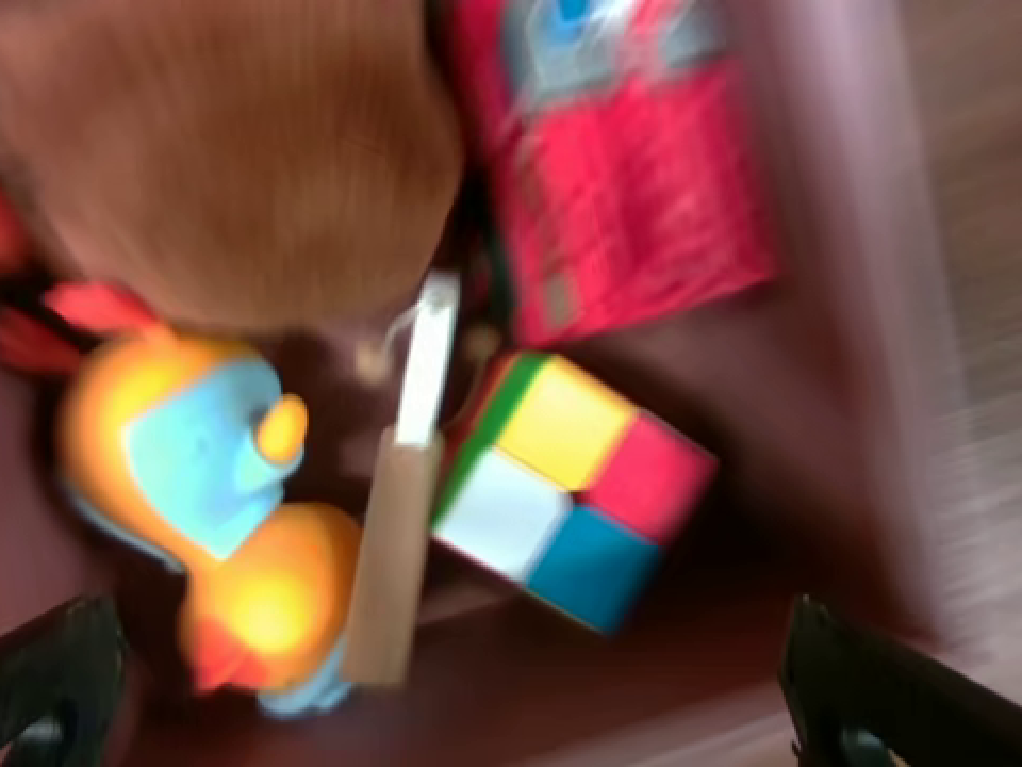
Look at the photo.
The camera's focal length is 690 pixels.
1. A point one quarter of the way from the tan tag seen at <397, 533> toward the brown plush lies on which side of the tan tag seen at <397, 533>, right or left?
left
2. If you trim the photo inward from its left edge, which gets cut off first, the tan tag seen at <397, 533> or the duck toy?
the duck toy
3. To touch the cube seen at <571, 488> and then the brown plush, should the gripper travel to the right or left?
left
4. Assuming the lens faces south, is the red pack east or west of the duck toy?
west
5. If the image is covered over from the bottom upward, is the duck toy hidden before the brown plush?
yes
